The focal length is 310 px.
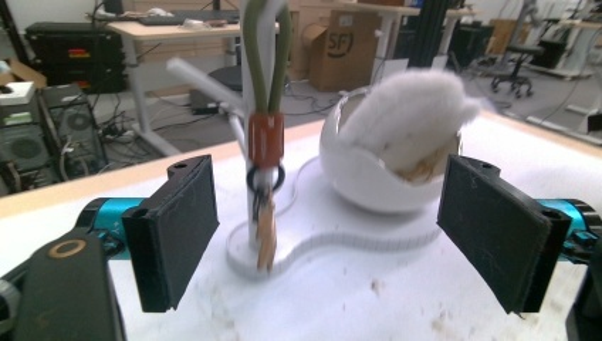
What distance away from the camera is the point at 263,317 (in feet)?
0.73

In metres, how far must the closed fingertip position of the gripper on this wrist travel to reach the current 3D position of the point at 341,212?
0.20

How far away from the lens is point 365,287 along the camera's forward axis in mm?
250

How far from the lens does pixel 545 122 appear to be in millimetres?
2429

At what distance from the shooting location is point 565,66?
3577mm

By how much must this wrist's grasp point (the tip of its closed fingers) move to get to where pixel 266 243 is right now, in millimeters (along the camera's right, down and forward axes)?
(-36, 48, 121)

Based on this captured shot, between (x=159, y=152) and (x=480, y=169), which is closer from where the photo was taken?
(x=480, y=169)

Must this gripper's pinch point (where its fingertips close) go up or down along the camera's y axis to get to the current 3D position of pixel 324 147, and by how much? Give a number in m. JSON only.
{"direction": "up", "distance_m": 0.030}

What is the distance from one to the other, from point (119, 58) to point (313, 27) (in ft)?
4.96

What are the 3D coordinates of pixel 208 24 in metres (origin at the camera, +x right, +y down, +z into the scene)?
(-0.406, -0.634, 1.335)

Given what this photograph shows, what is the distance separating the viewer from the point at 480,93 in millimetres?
3071

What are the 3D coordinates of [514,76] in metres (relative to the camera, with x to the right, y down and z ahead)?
(2.235, -0.991, 3.203)

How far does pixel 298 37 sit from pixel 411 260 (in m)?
2.72

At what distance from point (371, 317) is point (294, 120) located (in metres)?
2.02

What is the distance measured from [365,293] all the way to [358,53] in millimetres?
2684

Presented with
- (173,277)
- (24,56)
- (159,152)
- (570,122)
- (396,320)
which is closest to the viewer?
(173,277)

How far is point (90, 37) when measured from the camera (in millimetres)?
2081

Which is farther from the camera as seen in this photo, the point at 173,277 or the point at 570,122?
the point at 570,122

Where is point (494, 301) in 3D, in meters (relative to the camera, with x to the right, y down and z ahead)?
(0.156, 0.106, 0.246)

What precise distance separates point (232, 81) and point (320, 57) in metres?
1.71

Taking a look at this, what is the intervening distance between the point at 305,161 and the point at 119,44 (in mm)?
2333

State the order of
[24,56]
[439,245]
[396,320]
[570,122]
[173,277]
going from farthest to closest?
1. [570,122]
2. [24,56]
3. [439,245]
4. [396,320]
5. [173,277]

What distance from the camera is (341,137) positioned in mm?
268

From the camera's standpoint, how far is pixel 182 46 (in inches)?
66.54

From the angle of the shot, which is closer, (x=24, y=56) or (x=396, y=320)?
(x=396, y=320)

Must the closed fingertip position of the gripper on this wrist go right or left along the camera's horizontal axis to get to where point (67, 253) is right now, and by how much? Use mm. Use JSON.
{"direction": "left", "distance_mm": 55}

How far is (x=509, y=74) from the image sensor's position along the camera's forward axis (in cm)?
327.4
